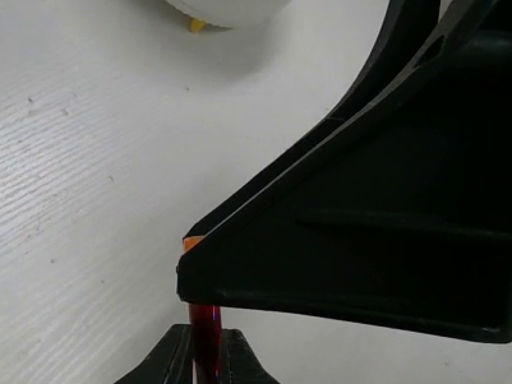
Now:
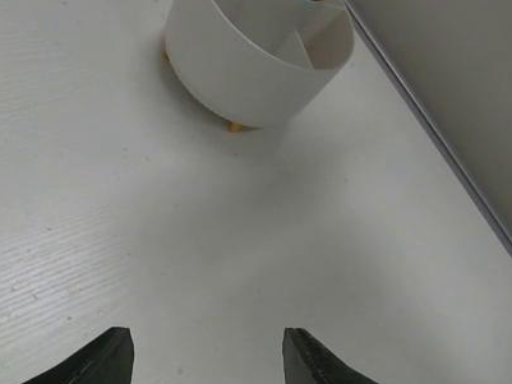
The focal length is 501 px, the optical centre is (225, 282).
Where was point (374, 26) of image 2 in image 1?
out of view
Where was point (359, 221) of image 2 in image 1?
hidden
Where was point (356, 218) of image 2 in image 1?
hidden
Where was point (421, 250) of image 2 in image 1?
hidden
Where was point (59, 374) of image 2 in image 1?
on the gripper
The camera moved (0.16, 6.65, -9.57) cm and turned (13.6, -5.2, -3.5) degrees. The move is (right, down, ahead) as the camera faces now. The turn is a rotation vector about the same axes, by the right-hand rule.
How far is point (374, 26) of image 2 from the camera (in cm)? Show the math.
Same point in image 1: out of view, so can't triangulate
Estimated depth ~ 66.3 cm
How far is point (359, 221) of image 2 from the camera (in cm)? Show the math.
Same point in image 1: hidden, so can't triangulate
Estimated depth ~ 48.5 cm
